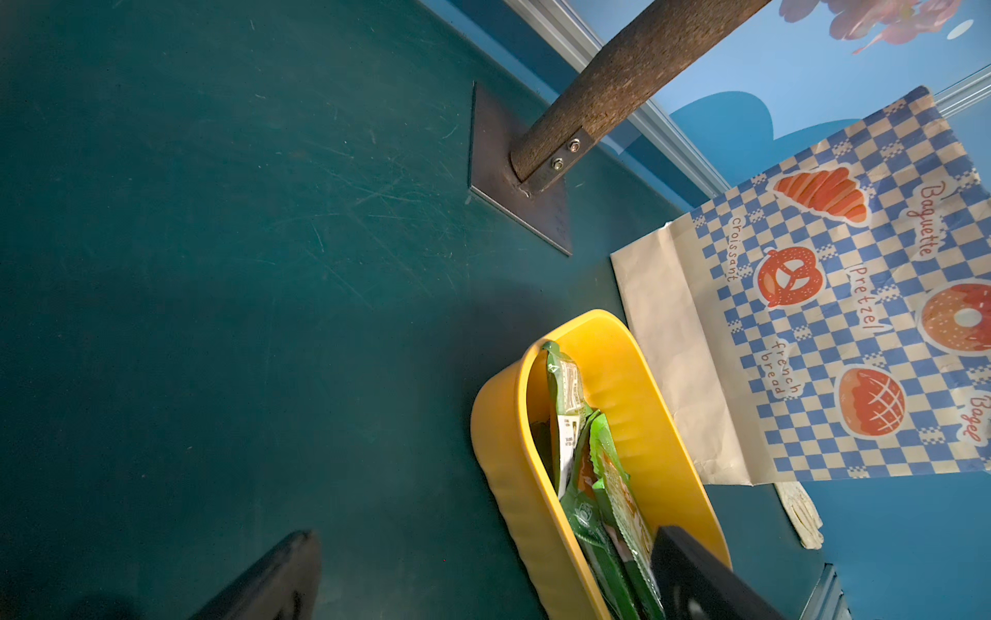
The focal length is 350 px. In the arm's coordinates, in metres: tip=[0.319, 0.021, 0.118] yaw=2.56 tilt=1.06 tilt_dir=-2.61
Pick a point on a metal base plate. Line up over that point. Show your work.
Metal base plate: pixel (538, 212)
Going straight down, the gripper lands at: (356, 517)
Offset right in the picture ~ 0.139 m
Offset up in the picture ~ 0.252 m
Picture right, in the arm's axes = (cos(yaw), sin(yaw)) = (cos(2.56), sin(2.56)) = (-0.836, 0.549)
Picture up, in the arm's axes = (-sin(yaw), cos(yaw)) = (-0.549, -0.836)
Move = offset right * picture right + offset up * picture up = 0.139 * (-0.836, 0.549) + 0.252 * (-0.549, -0.836) = (-0.255, -0.134) m
Goal = tip + move = (0.319, 0.021) + (-0.255, -0.134) = (0.064, -0.113) m
Length of the move = sqrt((-0.255)**2 + (-0.134)**2) = 0.288 m
Lined up before the move (within 0.02 m)? 0.288 >= 0.02, so no
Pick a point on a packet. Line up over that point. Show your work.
Packet: pixel (627, 530)
Going straight down, the gripper lands at: (356, 517)
Offset right in the picture ~ 0.130 m
Offset up in the picture ~ -0.008 m
Picture right, in the arm's axes = (cos(yaw), sin(yaw)) = (cos(2.56), sin(2.56)) = (-0.836, 0.549)
Picture up, in the arm's axes = (-sin(yaw), cos(yaw)) = (-0.549, -0.836)
Move = offset right * picture right + offset up * picture up = 0.130 * (-0.836, 0.549) + (-0.008) * (-0.549, -0.836) = (-0.104, 0.078) m
Goal = tip + move = (0.319, 0.021) + (-0.104, 0.078) = (0.215, 0.099) m
Length of the move = sqrt((-0.104)**2 + 0.078**2) = 0.130 m
Lined up before the move (within 0.02 m)? 0.130 >= 0.02, so no
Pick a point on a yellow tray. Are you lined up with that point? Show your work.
Yellow tray: pixel (593, 339)
Going straight down, the gripper lands at: (356, 517)
Offset right in the picture ~ 0.152 m
Offset up in the picture ~ 0.113 m
Picture right, in the arm's axes = (cos(yaw), sin(yaw)) = (cos(2.56), sin(2.56)) = (-0.836, 0.549)
Picture up, in the arm's axes = (-sin(yaw), cos(yaw)) = (-0.549, -0.836)
Move = offset right * picture right + offset up * picture up = 0.152 * (-0.836, 0.549) + 0.113 * (-0.549, -0.836) = (-0.189, -0.011) m
Goal = tip + move = (0.319, 0.021) + (-0.189, -0.011) = (0.130, 0.010) m
Length of the move = sqrt((-0.189)**2 + (-0.011)**2) = 0.189 m
Lined up (within 0.02 m)? 0.189 >= 0.02, so no
